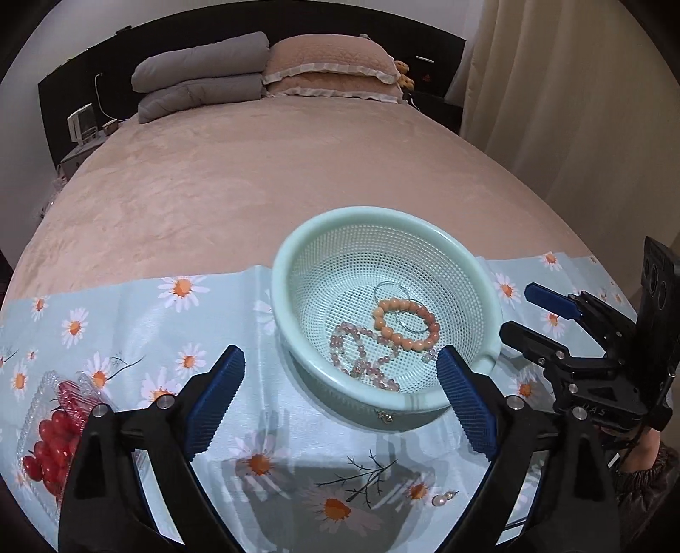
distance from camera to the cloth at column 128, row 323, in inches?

It's 8.7 inches away.

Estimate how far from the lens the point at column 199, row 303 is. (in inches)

Around 9.9 inches.

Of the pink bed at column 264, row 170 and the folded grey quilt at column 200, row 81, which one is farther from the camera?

That would be the folded grey quilt.

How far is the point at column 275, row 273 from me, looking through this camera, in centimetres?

19.7 centimetres or so.

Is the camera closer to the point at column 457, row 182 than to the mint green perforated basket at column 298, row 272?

no

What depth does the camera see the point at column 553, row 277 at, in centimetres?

That's 34.9 centimetres.

